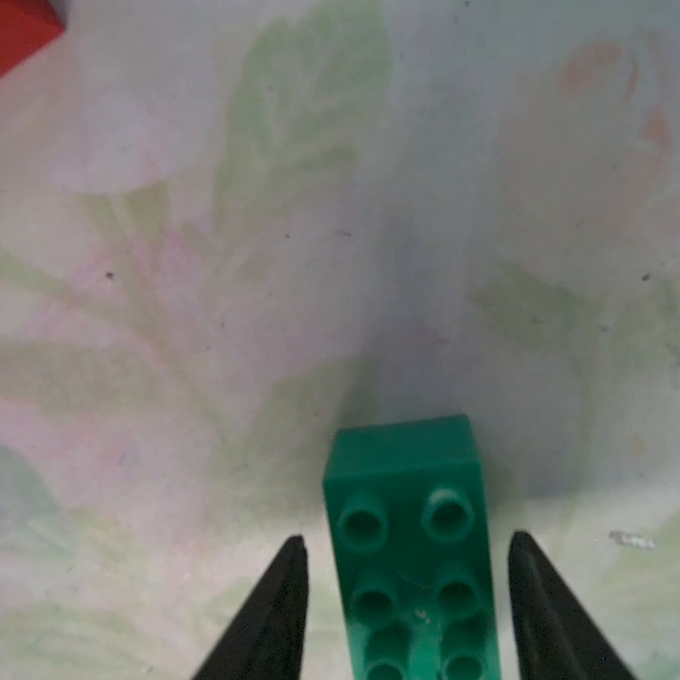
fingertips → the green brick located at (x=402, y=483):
2 centimeters.
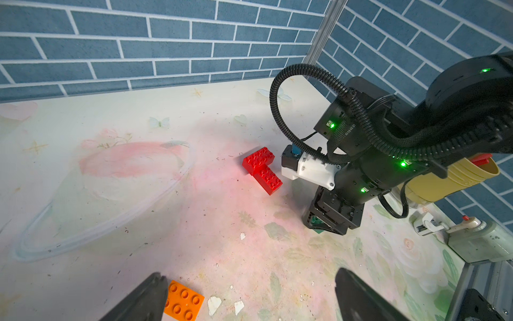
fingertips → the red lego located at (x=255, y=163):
26 centimeters.
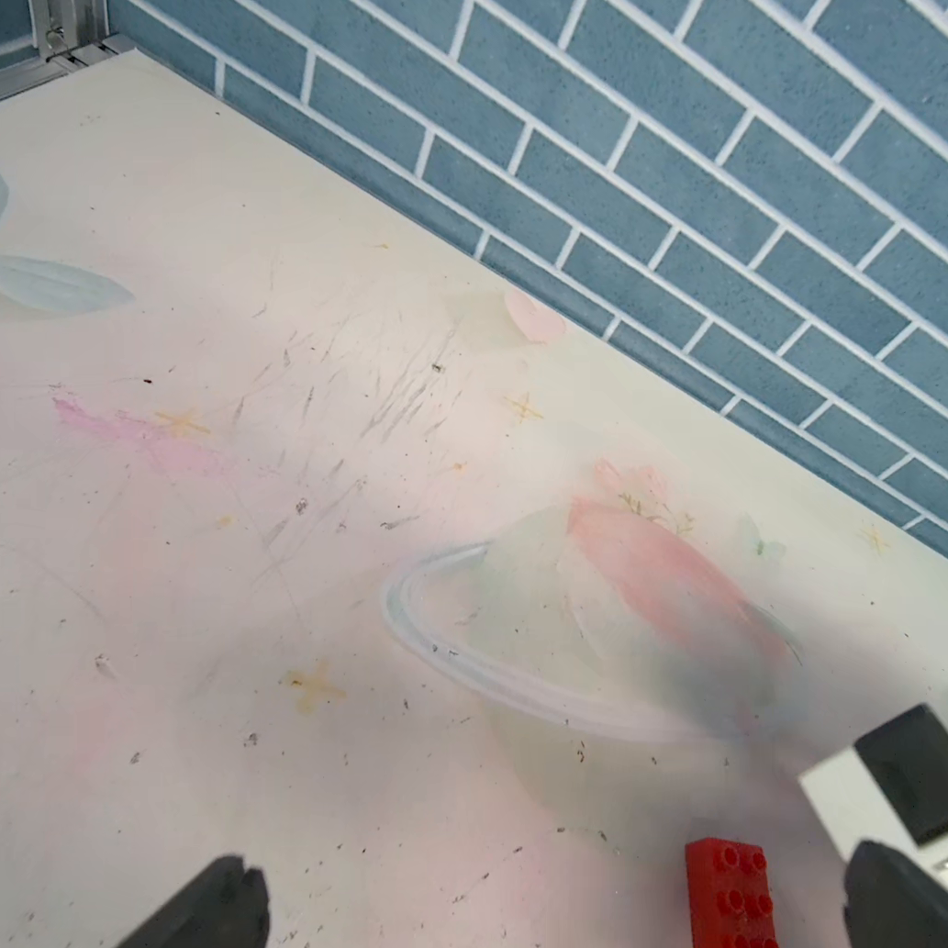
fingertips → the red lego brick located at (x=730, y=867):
22 centimeters.
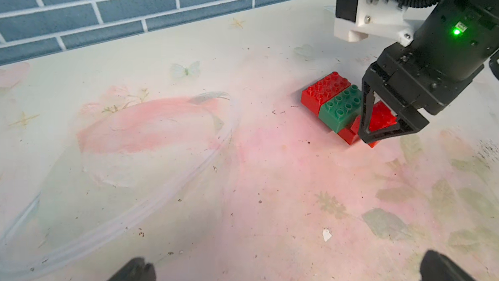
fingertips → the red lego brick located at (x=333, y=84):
29 centimeters.
